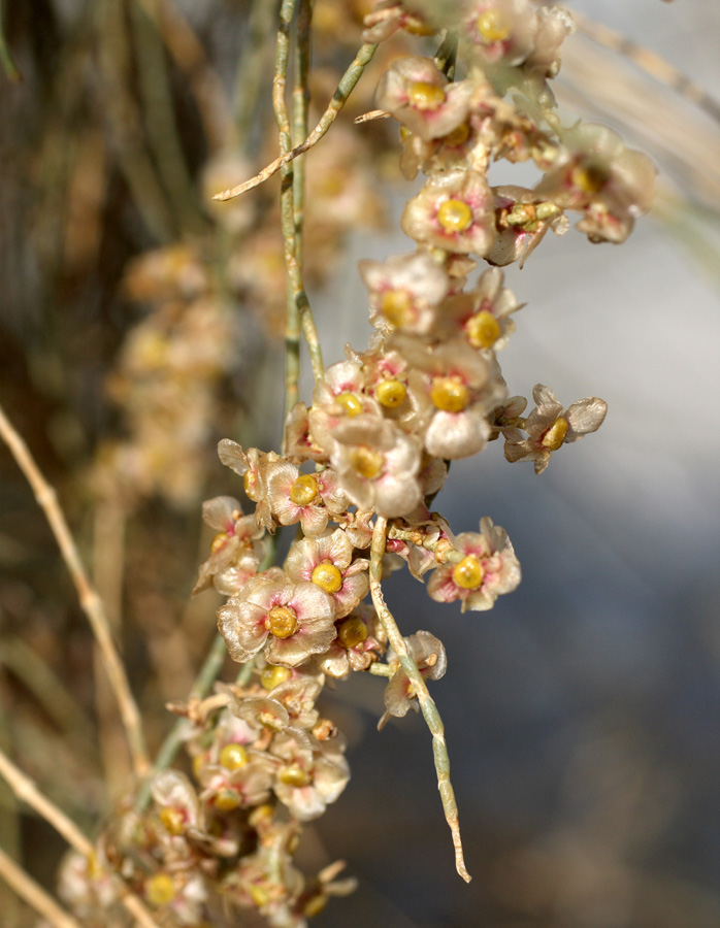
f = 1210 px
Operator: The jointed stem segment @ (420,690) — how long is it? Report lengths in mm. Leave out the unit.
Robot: 27
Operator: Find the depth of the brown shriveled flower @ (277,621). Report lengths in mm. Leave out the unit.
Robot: 90
